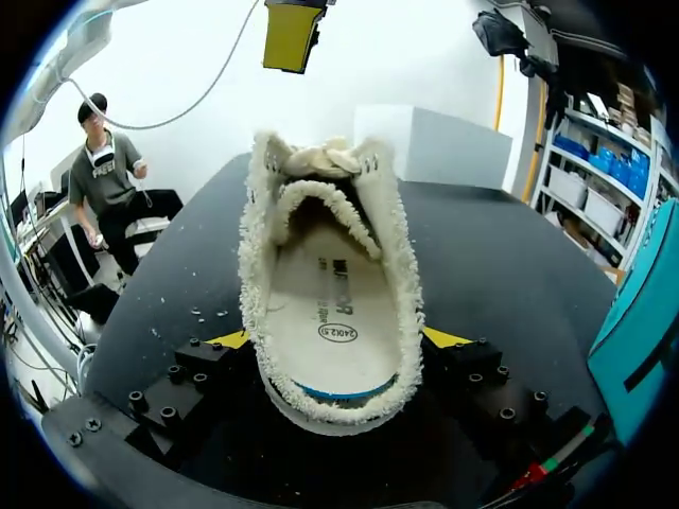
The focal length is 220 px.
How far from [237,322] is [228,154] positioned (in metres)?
1.640

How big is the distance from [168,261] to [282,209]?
15.0 centimetres

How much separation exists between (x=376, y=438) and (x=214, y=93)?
70.58 inches

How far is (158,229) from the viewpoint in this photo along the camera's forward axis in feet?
4.958

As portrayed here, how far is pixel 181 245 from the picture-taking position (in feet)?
0.635

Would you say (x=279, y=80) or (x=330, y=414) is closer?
(x=330, y=414)

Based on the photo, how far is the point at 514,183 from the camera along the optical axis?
1617 millimetres

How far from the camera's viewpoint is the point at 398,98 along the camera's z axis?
4.403 feet

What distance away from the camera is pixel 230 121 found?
1.239 metres

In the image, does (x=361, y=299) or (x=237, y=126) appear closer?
(x=361, y=299)

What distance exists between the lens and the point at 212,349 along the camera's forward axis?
0.234ft

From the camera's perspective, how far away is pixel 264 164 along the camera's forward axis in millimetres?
102

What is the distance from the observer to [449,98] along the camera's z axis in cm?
134.0

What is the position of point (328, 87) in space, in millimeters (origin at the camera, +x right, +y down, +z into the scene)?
(-89, -1142, 1249)

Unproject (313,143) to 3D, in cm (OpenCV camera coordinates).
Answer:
(-20.0, -78.4, 148.0)

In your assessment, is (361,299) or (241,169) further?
(241,169)

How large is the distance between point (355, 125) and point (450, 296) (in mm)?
632
